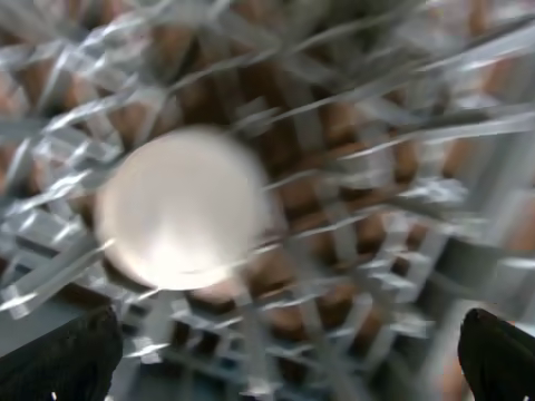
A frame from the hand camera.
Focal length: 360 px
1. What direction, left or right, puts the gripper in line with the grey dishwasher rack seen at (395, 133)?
Right
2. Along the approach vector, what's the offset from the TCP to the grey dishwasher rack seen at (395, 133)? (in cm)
16.4 centimeters
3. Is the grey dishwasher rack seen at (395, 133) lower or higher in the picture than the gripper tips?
Higher
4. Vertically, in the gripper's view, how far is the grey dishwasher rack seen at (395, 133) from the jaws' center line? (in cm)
Up by 0.7 centimeters
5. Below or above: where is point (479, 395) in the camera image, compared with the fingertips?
Below
